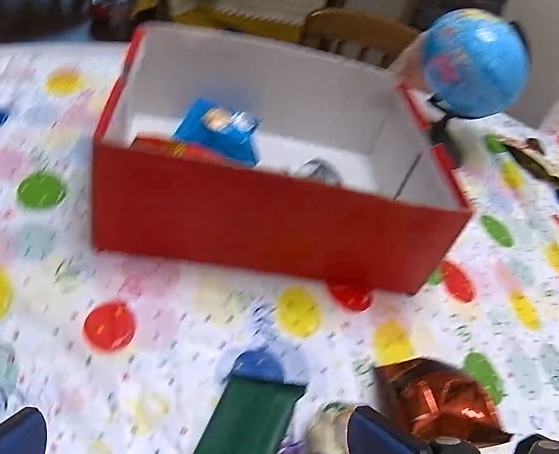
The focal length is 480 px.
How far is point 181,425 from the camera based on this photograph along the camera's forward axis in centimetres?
27.1

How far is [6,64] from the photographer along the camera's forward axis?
51.2 centimetres

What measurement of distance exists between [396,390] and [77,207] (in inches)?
11.29

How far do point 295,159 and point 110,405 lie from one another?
32.4cm

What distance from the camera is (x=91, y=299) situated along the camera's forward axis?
0.315 metres

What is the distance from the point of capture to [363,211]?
0.324m

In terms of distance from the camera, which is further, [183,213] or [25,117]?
[25,117]

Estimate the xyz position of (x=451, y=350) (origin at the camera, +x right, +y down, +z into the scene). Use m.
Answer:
(0.152, 0.100, 0.382)

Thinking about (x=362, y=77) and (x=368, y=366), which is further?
(x=362, y=77)

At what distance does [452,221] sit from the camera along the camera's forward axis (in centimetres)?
33.9

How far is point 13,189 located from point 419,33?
2.961 ft

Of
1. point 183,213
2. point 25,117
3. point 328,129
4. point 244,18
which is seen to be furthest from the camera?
point 244,18

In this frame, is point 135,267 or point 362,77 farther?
point 362,77

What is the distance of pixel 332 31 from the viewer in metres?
0.937

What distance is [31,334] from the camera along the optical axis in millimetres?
281

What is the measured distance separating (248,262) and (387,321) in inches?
4.93

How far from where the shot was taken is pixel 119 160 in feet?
0.933

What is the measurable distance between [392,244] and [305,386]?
12.9 centimetres

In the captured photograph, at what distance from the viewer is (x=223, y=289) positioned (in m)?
0.356

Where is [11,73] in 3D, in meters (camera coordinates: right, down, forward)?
(-0.317, -0.202, 0.498)

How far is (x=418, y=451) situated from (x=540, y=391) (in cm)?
37.1

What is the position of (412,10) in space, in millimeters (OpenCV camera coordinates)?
(700, -1099, 2167)

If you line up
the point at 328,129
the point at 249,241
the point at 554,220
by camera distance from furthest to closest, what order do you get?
the point at 554,220 > the point at 328,129 > the point at 249,241
